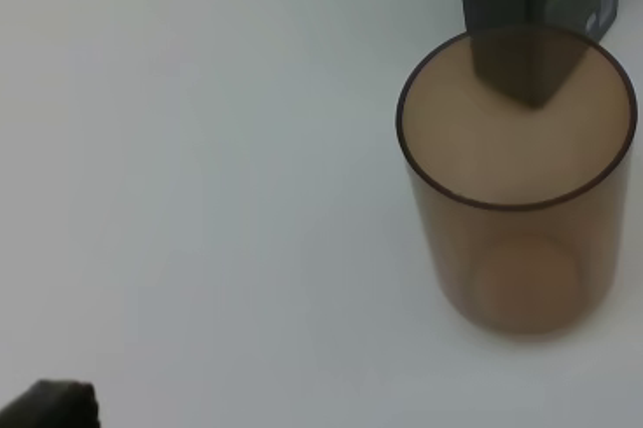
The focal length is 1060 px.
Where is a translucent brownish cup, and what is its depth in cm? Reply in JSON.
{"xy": [514, 116], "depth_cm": 36.7}
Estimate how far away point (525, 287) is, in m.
0.344
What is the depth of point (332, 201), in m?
0.425
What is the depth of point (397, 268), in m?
0.403
